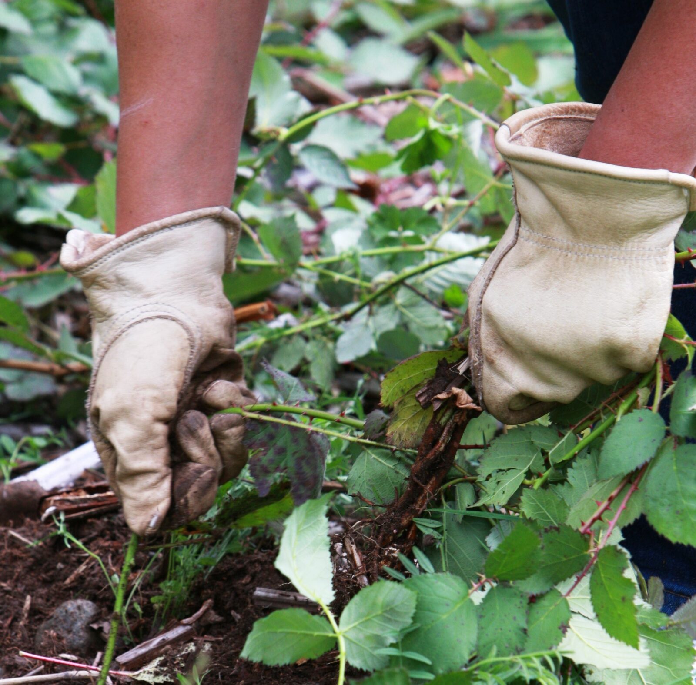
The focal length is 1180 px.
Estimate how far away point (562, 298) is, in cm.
65.7
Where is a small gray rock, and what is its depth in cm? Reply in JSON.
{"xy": [70, 628], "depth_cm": 74.1}
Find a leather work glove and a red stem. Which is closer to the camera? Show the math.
Leather work glove: pixel (163, 362), depth ≈ 70.0 cm
Red stem: pixel (609, 529), depth ≈ 62.5 cm
Compare the depths: 62.5 < 70.0
Closer to the camera: red stem
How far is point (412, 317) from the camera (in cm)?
98.5
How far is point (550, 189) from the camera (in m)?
0.65
